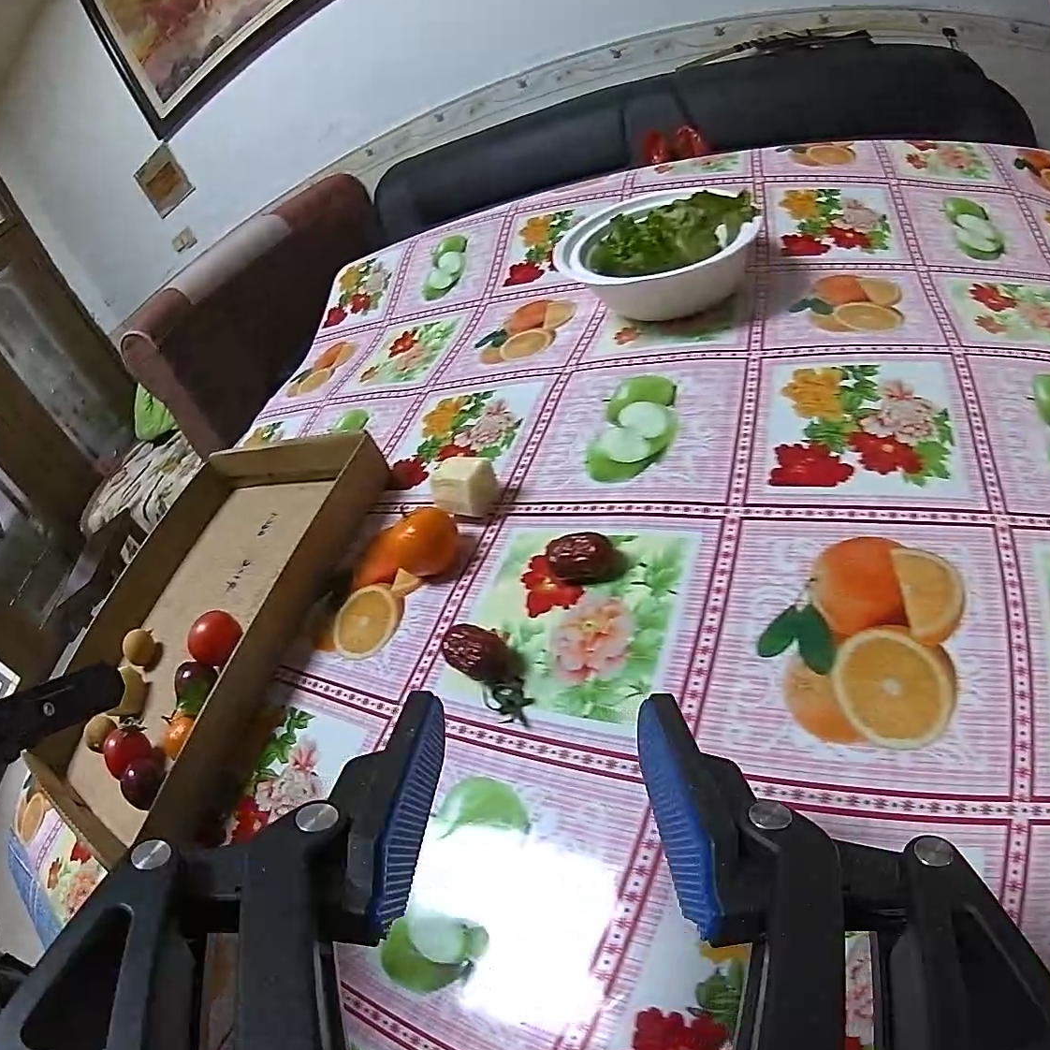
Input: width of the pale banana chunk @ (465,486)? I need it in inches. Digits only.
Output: 1.5
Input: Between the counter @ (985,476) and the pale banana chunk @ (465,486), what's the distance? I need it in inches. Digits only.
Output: 10.1
